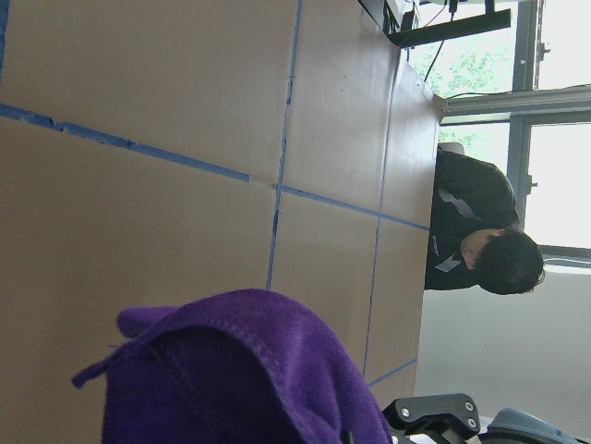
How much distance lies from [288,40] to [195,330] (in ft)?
1.93

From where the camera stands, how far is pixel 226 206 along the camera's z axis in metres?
0.57

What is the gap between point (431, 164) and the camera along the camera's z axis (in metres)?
1.32

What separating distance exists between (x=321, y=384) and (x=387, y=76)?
940 mm

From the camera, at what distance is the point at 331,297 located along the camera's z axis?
0.83 metres

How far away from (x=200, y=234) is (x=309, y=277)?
27.9 cm

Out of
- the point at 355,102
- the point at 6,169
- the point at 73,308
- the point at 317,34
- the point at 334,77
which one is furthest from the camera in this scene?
the point at 355,102

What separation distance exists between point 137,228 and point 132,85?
5.81 inches

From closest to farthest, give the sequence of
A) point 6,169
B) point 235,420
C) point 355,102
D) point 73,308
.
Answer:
point 235,420, point 6,169, point 73,308, point 355,102

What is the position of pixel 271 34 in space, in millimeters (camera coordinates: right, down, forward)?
(-35, -277, 628)

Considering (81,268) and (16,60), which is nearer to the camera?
(16,60)

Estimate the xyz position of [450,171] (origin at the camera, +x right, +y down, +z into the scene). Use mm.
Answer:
(556, -191, 1551)

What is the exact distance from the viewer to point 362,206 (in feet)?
3.02

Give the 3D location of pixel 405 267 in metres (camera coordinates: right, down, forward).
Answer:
(0.301, 0.118, 1.178)

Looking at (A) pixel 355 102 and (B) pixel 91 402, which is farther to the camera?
(A) pixel 355 102

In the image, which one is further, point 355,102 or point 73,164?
point 355,102

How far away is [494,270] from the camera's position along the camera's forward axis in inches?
55.50

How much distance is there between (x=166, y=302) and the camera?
0.50 m

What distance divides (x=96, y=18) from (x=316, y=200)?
17.65 inches

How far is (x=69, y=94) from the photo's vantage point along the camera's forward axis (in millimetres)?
390

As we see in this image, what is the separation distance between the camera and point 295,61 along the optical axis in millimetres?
682

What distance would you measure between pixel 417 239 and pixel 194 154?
0.88 metres

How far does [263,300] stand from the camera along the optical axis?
0.601 feet
